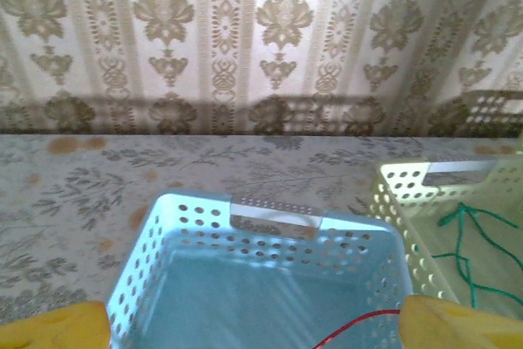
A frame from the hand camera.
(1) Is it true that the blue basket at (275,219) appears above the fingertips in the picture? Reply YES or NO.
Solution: YES.
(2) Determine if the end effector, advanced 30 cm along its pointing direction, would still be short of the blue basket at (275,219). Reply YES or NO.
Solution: NO
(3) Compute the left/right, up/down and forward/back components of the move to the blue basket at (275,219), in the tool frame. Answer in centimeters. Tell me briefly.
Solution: Shift 2.2 cm right, 7.9 cm down and 18.7 cm forward.
